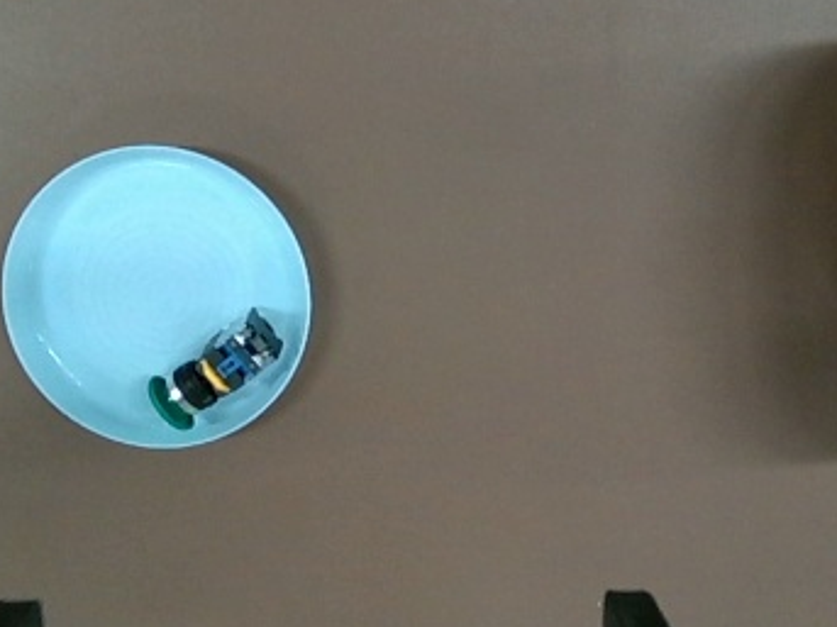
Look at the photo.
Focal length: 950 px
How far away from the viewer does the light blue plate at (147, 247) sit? Looking through the camera, the light blue plate at (147, 247) is about 22.5 inches away.
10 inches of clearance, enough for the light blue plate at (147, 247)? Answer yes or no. Yes
